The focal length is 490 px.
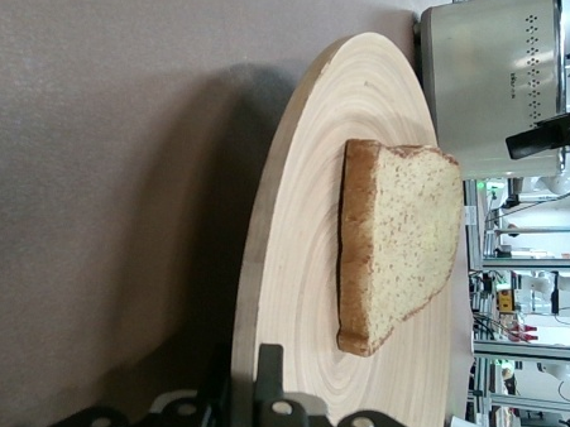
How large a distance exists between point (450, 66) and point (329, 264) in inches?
20.45

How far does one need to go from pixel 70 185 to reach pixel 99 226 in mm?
15

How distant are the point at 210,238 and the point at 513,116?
57.1 cm

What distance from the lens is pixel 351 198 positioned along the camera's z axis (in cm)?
24.7

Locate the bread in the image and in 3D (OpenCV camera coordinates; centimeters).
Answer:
[400,240], at (6.4, 1.5, 27.3)

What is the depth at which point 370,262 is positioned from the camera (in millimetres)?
249

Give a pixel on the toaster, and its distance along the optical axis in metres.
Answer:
[496, 86], 0.642 metres

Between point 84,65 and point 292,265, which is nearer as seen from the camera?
point 84,65

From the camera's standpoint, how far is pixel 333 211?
0.247 m

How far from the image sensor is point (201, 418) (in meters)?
0.115

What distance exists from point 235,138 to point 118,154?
0.073 m

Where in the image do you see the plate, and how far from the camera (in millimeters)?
(305, 250), 226 millimeters

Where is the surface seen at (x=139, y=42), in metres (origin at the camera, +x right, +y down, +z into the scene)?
(-0.047, -0.056, 0.157)

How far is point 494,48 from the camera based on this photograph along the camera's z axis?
0.633 m

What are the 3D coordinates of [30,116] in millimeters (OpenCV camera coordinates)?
(-63, -24, 119)

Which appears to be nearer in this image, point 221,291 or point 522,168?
point 221,291

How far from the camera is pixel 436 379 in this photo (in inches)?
14.25

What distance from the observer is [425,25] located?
67.8 centimetres

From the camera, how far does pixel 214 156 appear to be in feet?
0.641

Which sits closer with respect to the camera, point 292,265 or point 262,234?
point 262,234
